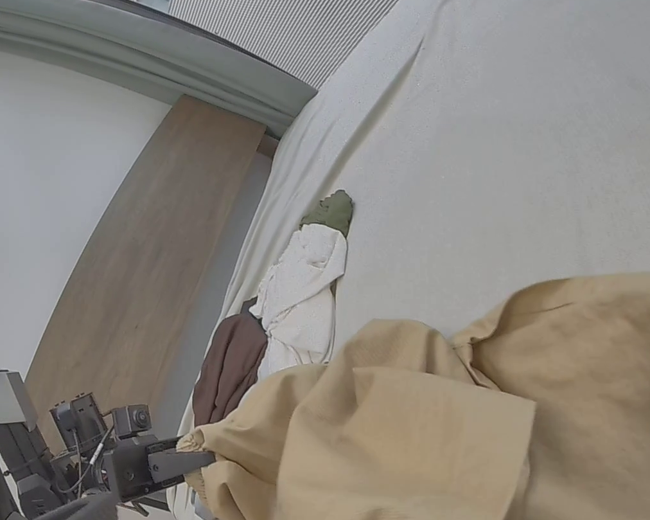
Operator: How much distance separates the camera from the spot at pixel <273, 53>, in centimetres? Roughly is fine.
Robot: about 125 cm
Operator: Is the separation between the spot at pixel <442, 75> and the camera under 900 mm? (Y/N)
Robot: Y
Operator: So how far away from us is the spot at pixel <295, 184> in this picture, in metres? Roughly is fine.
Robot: about 0.88 m
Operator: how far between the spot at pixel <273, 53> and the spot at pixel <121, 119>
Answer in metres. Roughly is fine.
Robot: about 0.66 m
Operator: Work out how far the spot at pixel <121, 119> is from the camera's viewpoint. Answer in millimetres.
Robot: about 1193 mm
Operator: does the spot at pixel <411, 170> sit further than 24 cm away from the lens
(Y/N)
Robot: Y
